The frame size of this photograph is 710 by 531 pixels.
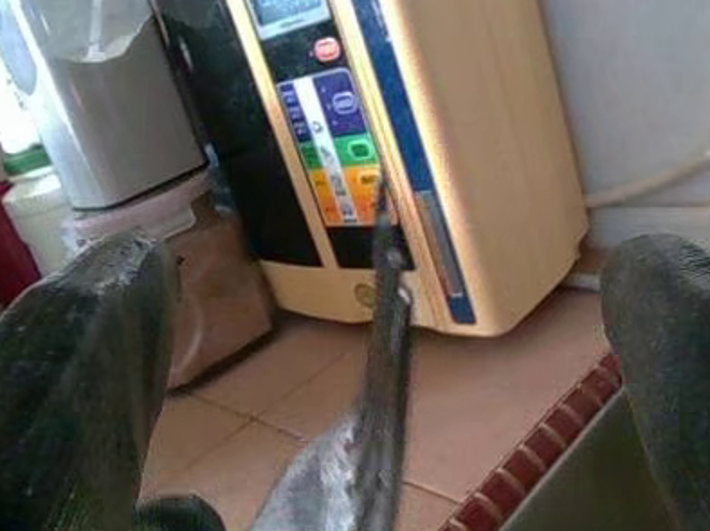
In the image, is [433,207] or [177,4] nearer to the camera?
[433,207]

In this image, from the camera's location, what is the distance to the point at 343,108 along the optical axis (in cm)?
43.1

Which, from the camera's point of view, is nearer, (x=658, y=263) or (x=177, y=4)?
(x=658, y=263)

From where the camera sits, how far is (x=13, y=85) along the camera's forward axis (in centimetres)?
59.5

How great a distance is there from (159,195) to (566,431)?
0.325 meters

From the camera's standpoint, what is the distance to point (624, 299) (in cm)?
9.6

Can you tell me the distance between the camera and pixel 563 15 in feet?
1.611

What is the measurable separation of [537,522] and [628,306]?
30.1cm

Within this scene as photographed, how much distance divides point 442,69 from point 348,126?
70 millimetres

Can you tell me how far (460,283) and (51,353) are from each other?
1.244ft

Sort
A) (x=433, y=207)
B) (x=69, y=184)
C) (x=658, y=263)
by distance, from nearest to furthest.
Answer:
1. (x=658, y=263)
2. (x=433, y=207)
3. (x=69, y=184)

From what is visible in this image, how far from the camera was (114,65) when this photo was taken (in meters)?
0.526

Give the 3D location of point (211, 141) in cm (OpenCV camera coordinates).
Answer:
(-11.1, -9.6, 55.4)

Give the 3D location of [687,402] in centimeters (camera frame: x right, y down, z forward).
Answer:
(3.5, 1.4, 7.7)

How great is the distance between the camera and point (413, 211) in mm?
431

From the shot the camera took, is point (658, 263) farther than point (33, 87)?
No

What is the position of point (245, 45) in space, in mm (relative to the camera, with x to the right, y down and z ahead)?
(-72, -143, 465)

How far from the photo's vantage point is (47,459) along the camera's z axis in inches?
2.45

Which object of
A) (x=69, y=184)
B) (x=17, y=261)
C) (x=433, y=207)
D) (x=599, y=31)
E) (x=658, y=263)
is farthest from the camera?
(x=17, y=261)

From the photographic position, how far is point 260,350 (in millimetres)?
582

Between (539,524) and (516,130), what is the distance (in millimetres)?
224

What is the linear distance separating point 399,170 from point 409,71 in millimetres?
61

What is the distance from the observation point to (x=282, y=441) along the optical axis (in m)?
0.456
